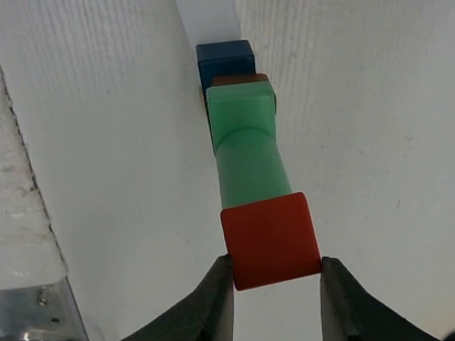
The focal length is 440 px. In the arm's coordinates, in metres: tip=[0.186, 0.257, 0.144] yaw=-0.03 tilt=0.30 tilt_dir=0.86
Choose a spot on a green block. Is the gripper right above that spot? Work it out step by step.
Green block: pixel (241, 104)
Spot straight below the gripper: (282, 255)
Offset right in the picture ≈ -0.004 m
Offset up in the picture ≈ 0.023 m
Picture right, in the arm's axes = (cos(yaw), sin(yaw)) = (cos(-0.03), sin(-0.03)) = (1.000, -0.030)
Picture up, in the arm's axes = (-sin(yaw), cos(yaw)) = (0.030, 1.000)
Move = offset right × picture right + offset up × picture up = -0.004 × (1.000, -0.030) + 0.023 × (0.030, 1.000) = (-0.003, 0.023) m
Target = tip + move = (0.186, 0.257) + (-0.003, 0.023) = (0.183, 0.280) m
Length of the move = √((-0.003)² + 0.023²) = 0.023 m
Lined up (within 0.02 m)? 0.023 ≥ 0.02, so no
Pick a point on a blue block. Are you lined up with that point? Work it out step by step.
Blue block: pixel (224, 57)
Spot straight below the gripper: (282, 255)
Offset right in the picture ≈ -0.007 m
Offset up in the picture ≈ 0.029 m
Picture right, in the arm's axes = (cos(yaw), sin(yaw)) = (cos(-0.03), sin(-0.03)) = (1.000, -0.030)
Picture up, in the arm's axes = (-sin(yaw), cos(yaw)) = (0.030, 1.000)
Move = offset right × picture right + offset up × picture up = -0.007 × (1.000, -0.030) + 0.029 × (0.030, 1.000) = (-0.006, 0.029) m
Target = tip + move = (0.186, 0.257) + (-0.006, 0.029) = (0.180, 0.286) m
Length of the move = √((-0.006)² + 0.029²) = 0.030 m
Lined up (within 0.02 m)? 0.030 ≥ 0.02, so no
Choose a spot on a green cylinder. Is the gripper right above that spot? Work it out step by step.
Green cylinder: pixel (250, 163)
Spot straight below the gripper: (282, 255)
Offset right in the picture ≈ -0.004 m
Offset up in the picture ≈ 0.010 m
Picture right, in the arm's axes = (cos(yaw), sin(yaw)) = (cos(-0.03), sin(-0.03)) = (1.000, -0.030)
Picture up, in the arm's axes = (-sin(yaw), cos(yaw)) = (0.030, 1.000)
Move = offset right × picture right + offset up × picture up = -0.004 × (1.000, -0.030) + 0.010 × (0.030, 1.000) = (-0.004, 0.010) m
Target = tip + move = (0.186, 0.257) + (-0.004, 0.010) = (0.182, 0.267) m
Length of the move = √((-0.004)² + 0.010²) = 0.011 m
Lined up (within 0.02 m)? 0.011 < 0.02, so yes
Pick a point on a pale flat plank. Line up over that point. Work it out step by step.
Pale flat plank: pixel (202, 4)
Spot straight below the gripper: (282, 255)
Offset right in the picture ≈ -0.015 m
Offset up in the picture ≈ 0.048 m
Picture right, in the arm's axes = (cos(yaw), sin(yaw)) = (cos(-0.03), sin(-0.03)) = (1.000, -0.030)
Picture up, in the arm's axes = (-sin(yaw), cos(yaw)) = (0.030, 1.000)
Move = offset right × picture right + offset up × picture up = -0.015 × (1.000, -0.030) + 0.048 × (0.030, 1.000) = (-0.014, 0.048) m
Target = tip + move = (0.186, 0.257) + (-0.014, 0.048) = (0.172, 0.305) m
Length of the move = √((-0.014)² + 0.048²) = 0.050 m
Already lined up (within 0.02 m)? 0.050 ≥ 0.02, so no
